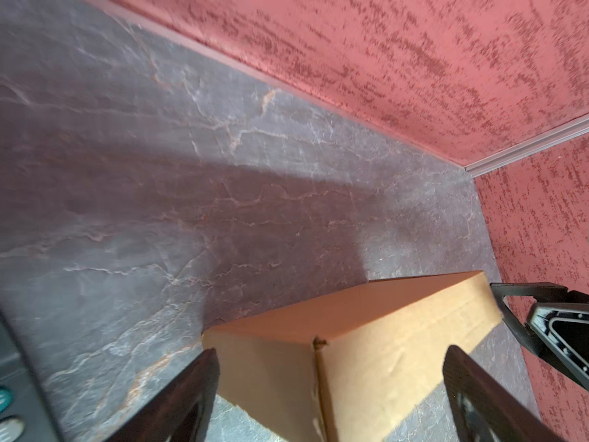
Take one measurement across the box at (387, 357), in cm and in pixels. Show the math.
True size ≈ 19.5 cm
Edge pixels: (230, 402), (492, 328)
Size in the image = √((492 - 230)² + (402 - 328)²) = 272 px
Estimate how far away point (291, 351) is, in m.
0.10
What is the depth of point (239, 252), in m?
0.23
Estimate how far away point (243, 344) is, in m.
0.14
